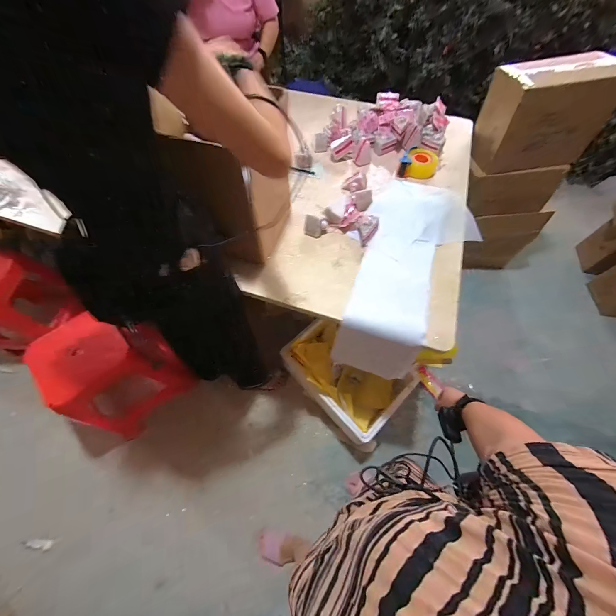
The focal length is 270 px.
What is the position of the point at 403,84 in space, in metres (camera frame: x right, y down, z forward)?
(0.726, -1.706, 2.040)

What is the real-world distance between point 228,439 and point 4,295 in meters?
1.19

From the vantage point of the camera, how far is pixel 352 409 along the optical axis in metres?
1.10

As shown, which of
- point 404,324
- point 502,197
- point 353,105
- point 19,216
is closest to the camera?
point 404,324

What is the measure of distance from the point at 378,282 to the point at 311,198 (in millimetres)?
399

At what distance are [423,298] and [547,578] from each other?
2.179 feet

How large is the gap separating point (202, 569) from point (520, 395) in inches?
76.32

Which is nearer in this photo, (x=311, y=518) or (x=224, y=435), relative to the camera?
(x=311, y=518)

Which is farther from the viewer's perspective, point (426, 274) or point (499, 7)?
point (499, 7)

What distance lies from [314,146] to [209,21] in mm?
695

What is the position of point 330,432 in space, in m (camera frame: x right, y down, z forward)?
(0.106, 0.584, 1.257)

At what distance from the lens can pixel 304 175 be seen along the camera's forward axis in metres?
1.02

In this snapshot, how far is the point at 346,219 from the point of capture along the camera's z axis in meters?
0.88

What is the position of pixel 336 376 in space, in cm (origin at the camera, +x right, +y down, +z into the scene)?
(12.1, 29.4, 115.3)

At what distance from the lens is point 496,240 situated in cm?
161.8

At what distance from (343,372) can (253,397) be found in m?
0.49

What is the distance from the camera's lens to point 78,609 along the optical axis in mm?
988

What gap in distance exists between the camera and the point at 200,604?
1.05m

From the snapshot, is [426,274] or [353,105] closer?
[426,274]

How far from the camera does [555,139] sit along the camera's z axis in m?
1.08

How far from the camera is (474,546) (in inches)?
7.29

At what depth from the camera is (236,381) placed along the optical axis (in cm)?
133.7

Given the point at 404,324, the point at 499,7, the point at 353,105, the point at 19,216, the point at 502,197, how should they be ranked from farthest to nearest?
the point at 499,7, the point at 502,197, the point at 353,105, the point at 19,216, the point at 404,324
